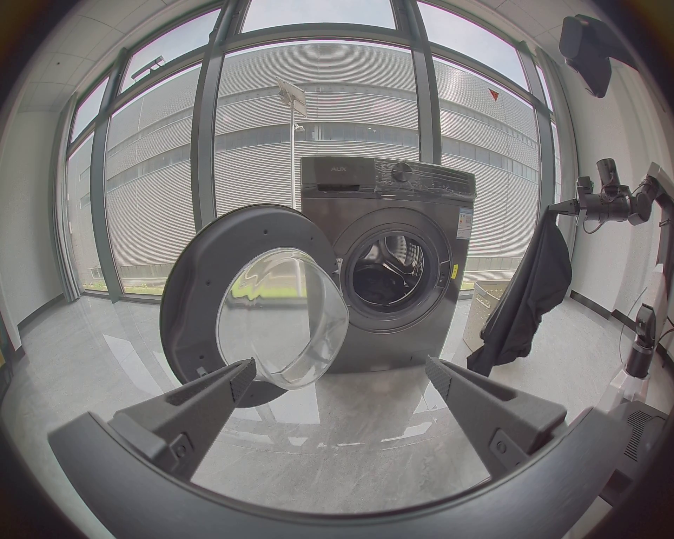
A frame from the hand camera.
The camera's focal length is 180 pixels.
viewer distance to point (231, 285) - 27.1 centimeters.
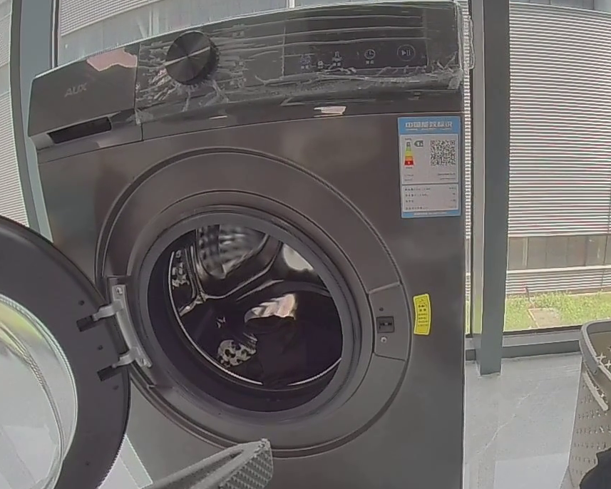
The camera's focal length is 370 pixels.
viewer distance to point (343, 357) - 48.6 centimeters.
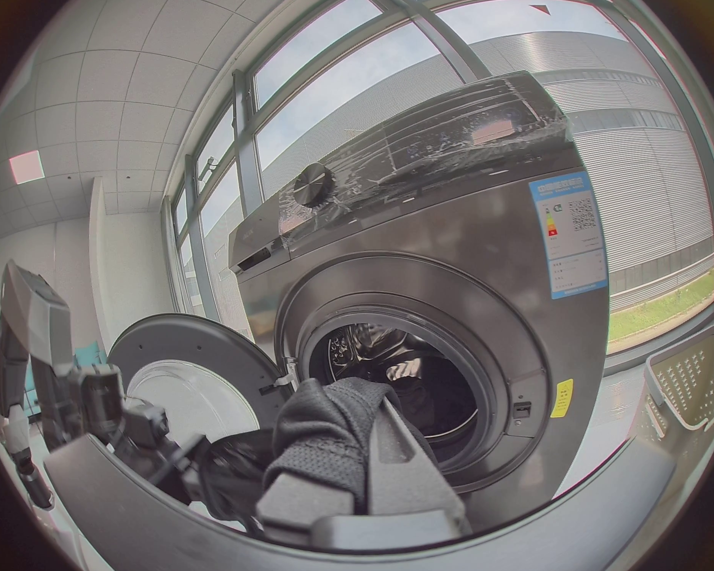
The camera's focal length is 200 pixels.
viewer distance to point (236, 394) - 31.0 centimeters.
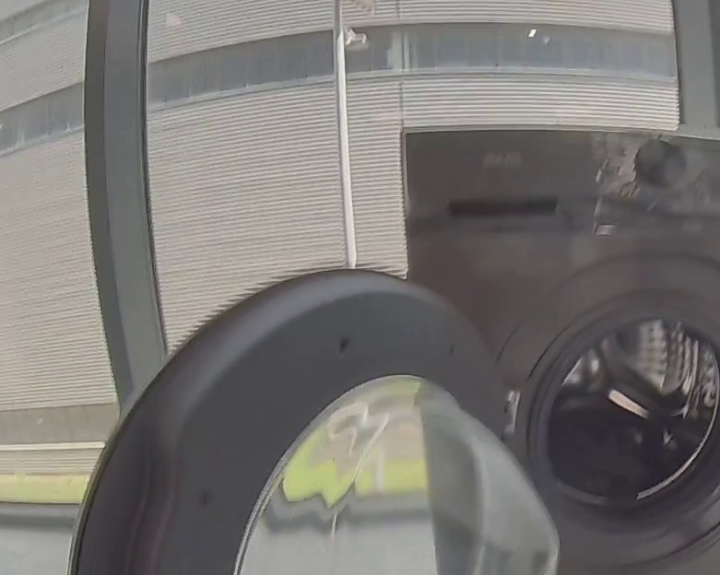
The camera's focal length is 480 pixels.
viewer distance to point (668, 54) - 105.1 centimeters.
